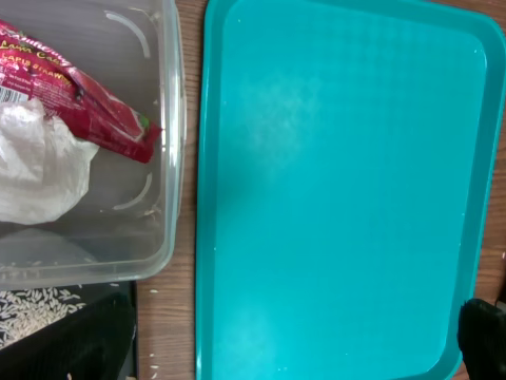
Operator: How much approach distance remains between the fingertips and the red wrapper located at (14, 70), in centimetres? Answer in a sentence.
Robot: Only counting the approach direction, the red wrapper located at (14, 70) is forward of the fingertip plane by 16.8 centimetres.
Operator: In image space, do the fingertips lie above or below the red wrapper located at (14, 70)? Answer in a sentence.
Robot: In the camera image, the fingertips are below the red wrapper located at (14, 70).
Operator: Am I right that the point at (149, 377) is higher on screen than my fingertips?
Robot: No.
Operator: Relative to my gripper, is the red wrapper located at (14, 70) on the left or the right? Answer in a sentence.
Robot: In this image, the red wrapper located at (14, 70) sits on the gripper's left.
